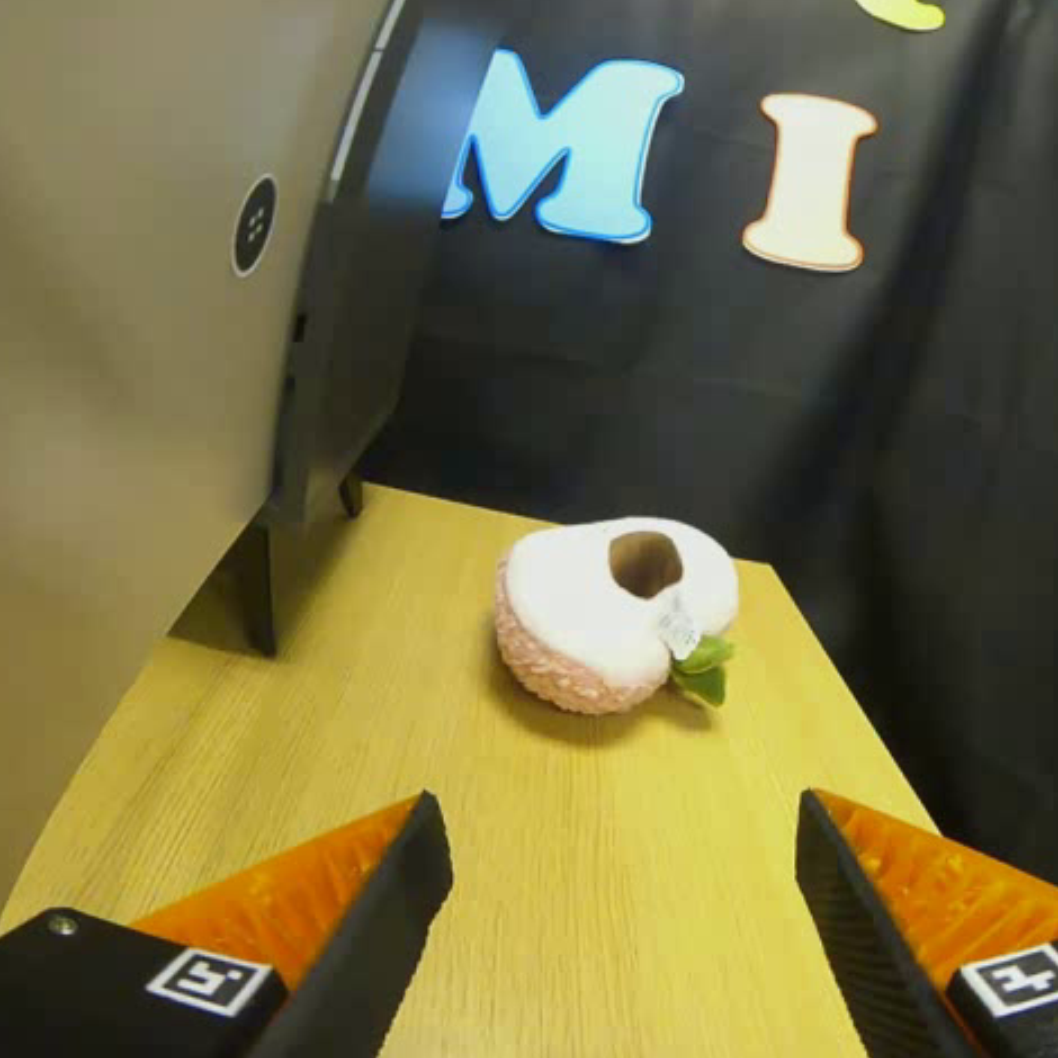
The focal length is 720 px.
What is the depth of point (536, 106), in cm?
74.4
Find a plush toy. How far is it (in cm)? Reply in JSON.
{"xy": [613, 615], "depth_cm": 43.9}
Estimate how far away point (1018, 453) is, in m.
0.77
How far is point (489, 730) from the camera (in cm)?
41.3
